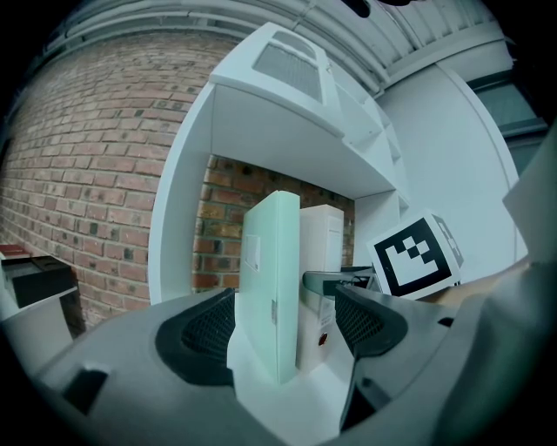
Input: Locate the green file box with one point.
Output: (271, 279)
